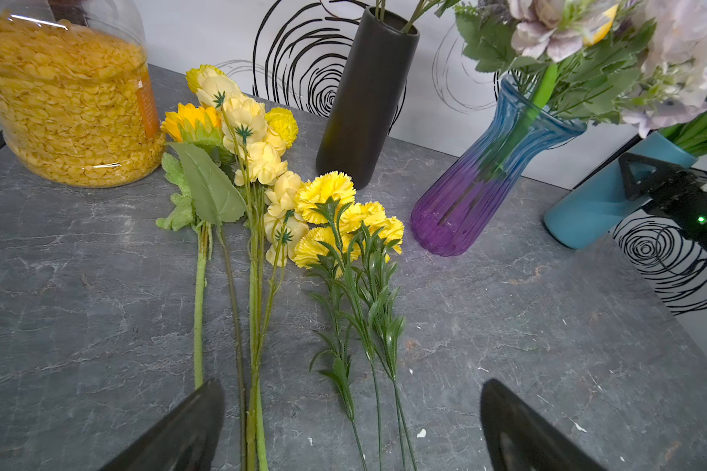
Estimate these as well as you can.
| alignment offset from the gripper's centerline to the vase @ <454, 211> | 6 inches right, 2 inches down |
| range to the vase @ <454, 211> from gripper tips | 12 inches |
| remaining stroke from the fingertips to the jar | 8 inches |
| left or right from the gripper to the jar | Left |
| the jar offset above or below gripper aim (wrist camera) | 4 inches up |
